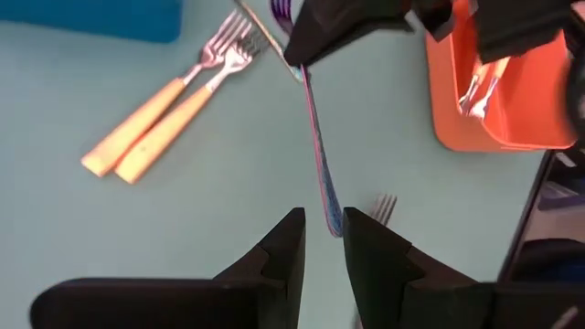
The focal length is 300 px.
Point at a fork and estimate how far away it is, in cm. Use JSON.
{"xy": [143, 154], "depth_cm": 25.1}
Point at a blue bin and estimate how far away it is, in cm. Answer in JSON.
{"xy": [143, 19], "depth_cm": 25.1}
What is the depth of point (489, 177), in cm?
38.2
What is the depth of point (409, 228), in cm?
33.2
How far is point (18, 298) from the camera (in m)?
0.22
